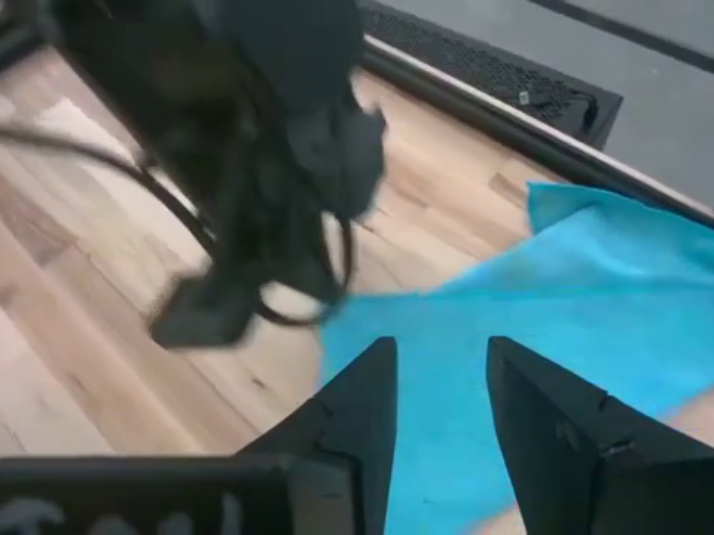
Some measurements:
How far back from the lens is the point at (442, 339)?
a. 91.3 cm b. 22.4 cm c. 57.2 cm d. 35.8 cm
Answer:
d
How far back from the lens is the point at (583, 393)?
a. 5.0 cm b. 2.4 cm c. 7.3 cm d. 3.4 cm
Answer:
c
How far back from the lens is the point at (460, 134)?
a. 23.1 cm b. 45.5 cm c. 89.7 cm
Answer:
b
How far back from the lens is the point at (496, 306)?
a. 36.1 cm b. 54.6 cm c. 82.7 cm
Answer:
a
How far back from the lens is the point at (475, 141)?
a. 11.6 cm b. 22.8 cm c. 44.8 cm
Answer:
c
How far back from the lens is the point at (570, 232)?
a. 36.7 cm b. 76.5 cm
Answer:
a
